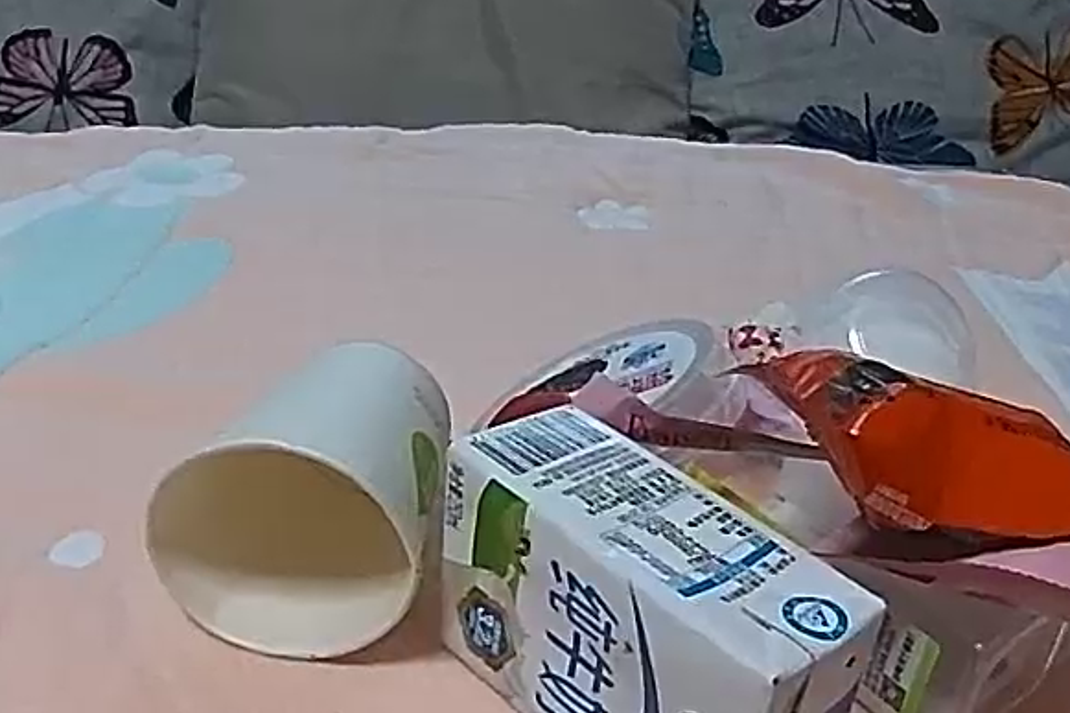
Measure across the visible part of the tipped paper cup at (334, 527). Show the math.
True size ≈ 6.8 cm
Endpoints: (244, 416), (409, 619)
Size in the image = √((409 - 244)² + (619 - 416)²) = 262 px
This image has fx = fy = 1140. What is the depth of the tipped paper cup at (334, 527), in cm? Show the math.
Depth = focal length × true size / size in the image = 1140 × 6.8 / 262 = 29.6 cm
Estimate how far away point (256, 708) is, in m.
0.292
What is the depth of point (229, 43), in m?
1.275
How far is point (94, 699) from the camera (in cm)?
29.4
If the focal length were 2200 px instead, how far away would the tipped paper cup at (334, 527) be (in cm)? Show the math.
Depth = focal length × true size / size in the image = 2200 × 6.8 / 262 = 57.1 cm
